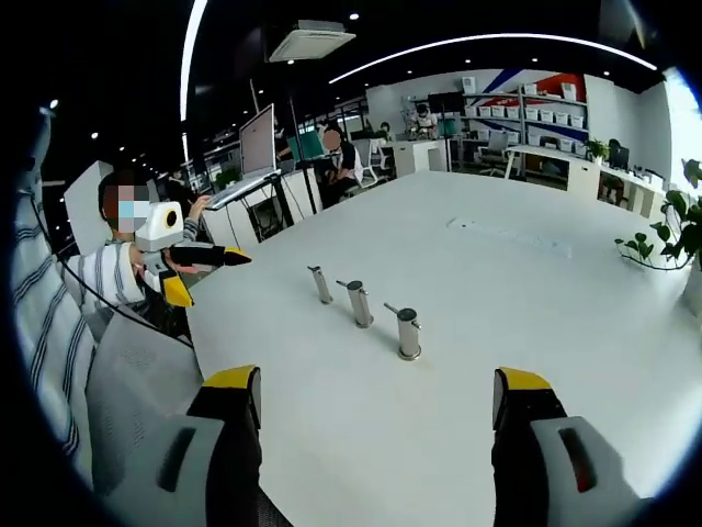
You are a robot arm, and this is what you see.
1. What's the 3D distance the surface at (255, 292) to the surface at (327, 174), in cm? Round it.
239
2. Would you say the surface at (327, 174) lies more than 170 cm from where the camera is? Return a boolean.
True
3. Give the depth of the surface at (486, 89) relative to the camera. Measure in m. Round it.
3.59
